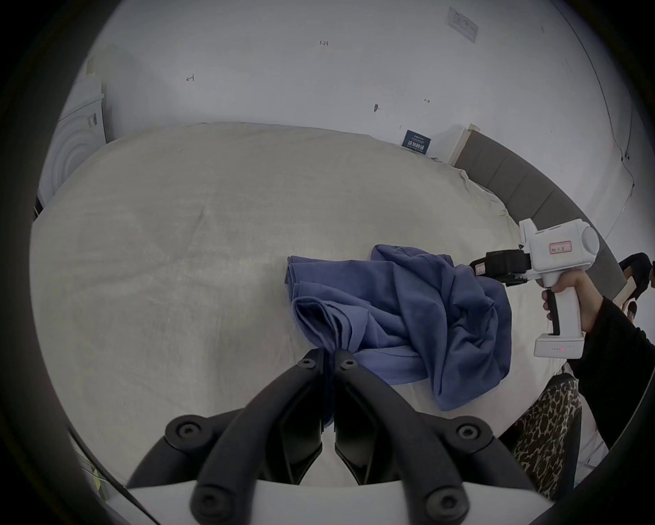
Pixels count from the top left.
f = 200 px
### Check: the spot at (185, 319) nearer than 67 mm to camera? (Y/N)
N

### Say the depth of the spot at (255, 189).
Depth: 328 mm.

### If you measured straight from the spot at (226, 405) to the spot at (185, 319) with a ruler, what would you get?
roughly 95 mm

### When you look at this picture and think about how far things are from the camera, which would you say is nearer, the spot at (292, 100) or the spot at (412, 400)?
It looks like the spot at (412, 400) is nearer.

